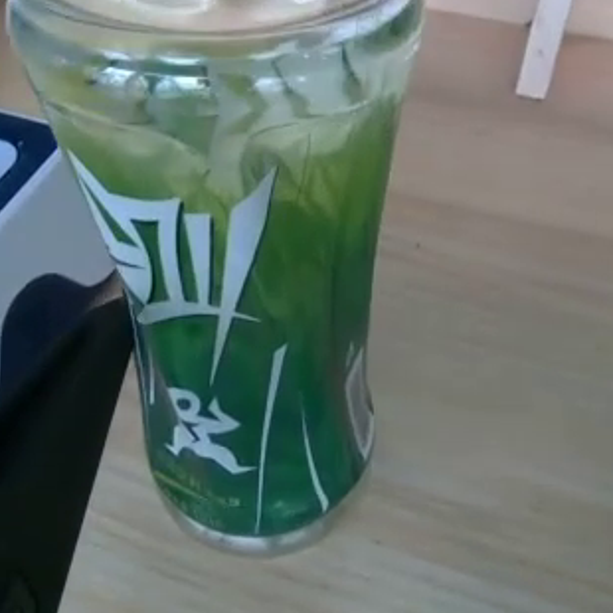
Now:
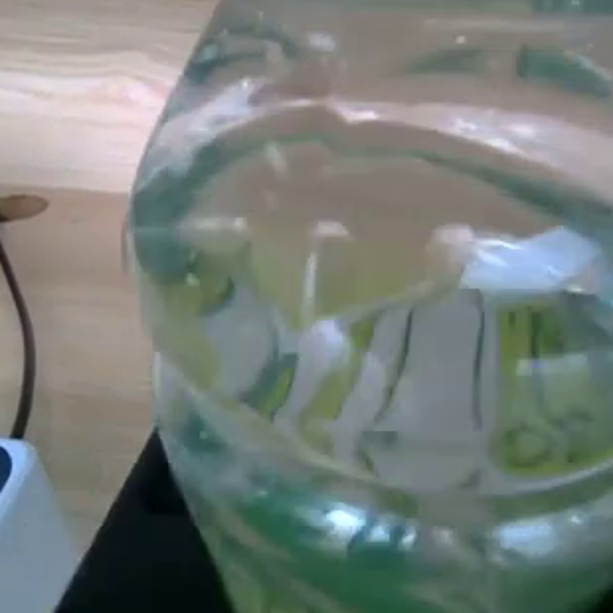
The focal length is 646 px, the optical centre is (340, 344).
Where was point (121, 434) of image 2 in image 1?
hidden
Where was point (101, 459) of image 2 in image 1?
hidden
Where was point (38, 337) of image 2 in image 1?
hidden
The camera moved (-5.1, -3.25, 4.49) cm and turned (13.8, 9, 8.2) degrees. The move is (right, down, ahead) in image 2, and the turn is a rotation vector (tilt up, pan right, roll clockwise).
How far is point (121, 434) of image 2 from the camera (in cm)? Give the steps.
In image 1: hidden, so can't triangulate
Depth: about 28.2 cm
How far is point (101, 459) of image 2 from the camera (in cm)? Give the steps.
In image 1: hidden, so can't triangulate
Depth: about 27.0 cm
